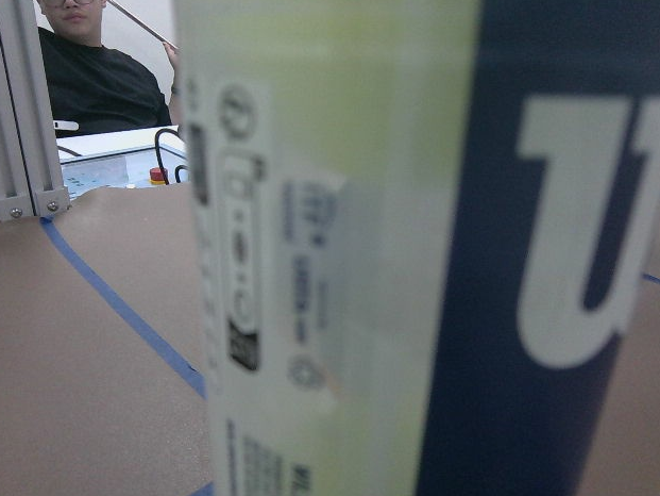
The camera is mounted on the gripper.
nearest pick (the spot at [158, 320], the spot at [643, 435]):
The spot at [643, 435].
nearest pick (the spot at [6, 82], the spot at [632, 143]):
The spot at [632, 143].
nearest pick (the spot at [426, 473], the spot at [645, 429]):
The spot at [426, 473].
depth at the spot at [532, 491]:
0.090 metres.
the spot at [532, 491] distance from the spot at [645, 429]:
0.254 metres.
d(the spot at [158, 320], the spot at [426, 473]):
0.310 metres.
